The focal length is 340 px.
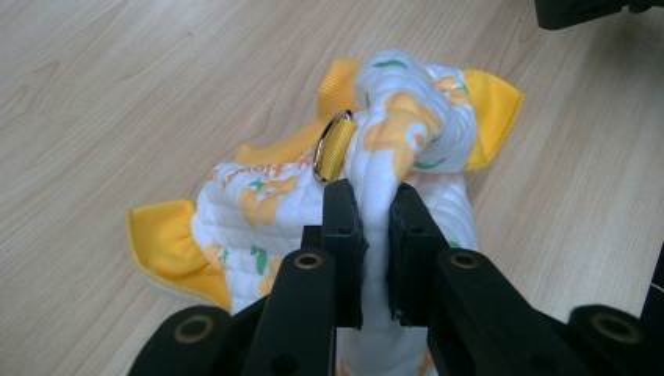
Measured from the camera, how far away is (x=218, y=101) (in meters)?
0.23

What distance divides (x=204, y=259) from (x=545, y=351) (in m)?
0.17

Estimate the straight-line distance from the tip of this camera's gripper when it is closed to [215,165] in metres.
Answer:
0.14

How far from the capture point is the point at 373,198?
3.72 inches

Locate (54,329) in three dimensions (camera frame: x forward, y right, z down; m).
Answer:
(0.186, -0.153, 0.078)

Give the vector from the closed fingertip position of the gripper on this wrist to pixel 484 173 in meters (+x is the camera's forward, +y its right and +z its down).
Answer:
(0.107, 0.089, -0.017)

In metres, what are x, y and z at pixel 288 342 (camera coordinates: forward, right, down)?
(0.052, -0.007, 0.024)

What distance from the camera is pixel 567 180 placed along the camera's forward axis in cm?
22.0

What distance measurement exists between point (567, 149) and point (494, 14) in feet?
0.39

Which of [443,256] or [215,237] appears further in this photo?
[215,237]

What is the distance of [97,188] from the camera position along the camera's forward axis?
0.21m

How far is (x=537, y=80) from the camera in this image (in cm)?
24.5

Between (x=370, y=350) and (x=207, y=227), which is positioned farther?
(x=207, y=227)

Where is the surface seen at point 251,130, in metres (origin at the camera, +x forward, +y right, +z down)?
(0.227, -0.054, -0.038)

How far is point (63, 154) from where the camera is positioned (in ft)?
0.72

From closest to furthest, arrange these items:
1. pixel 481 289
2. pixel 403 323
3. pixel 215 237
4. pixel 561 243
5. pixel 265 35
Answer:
1. pixel 481 289
2. pixel 403 323
3. pixel 215 237
4. pixel 561 243
5. pixel 265 35

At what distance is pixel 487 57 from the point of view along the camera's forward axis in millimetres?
250

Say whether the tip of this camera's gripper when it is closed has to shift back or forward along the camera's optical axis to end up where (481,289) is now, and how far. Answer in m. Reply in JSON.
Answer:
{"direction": "back", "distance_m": 0.052}

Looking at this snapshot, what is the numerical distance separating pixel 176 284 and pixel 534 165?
232mm

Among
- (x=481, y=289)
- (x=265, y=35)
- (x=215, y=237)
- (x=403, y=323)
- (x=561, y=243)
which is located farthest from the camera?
(x=265, y=35)

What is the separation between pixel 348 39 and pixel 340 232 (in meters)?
0.21

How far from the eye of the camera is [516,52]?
252 mm

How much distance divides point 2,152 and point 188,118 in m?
0.12

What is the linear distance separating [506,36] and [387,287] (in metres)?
0.25

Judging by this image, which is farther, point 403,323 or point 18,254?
point 18,254

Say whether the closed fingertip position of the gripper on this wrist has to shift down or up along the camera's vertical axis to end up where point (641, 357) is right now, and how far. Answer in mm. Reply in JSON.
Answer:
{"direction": "down", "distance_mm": 18}

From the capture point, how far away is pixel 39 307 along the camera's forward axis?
0.620 ft
